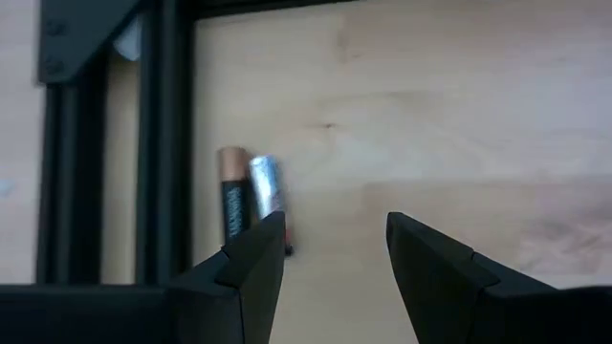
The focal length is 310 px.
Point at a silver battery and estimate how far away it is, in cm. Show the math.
Pixel: (262, 163)
Edge pixels: (254, 188), (279, 183)
Size in the image = √((279 − 254)² + (188 − 183)²) = 25 px
Real size ≈ 1.3 cm
Distance from the camera = focal length × real size ÷ size in the image = 310 × 1.3 ÷ 25 = 16.1 cm
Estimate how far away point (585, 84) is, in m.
0.141
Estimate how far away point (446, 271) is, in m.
0.070
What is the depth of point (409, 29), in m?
0.156
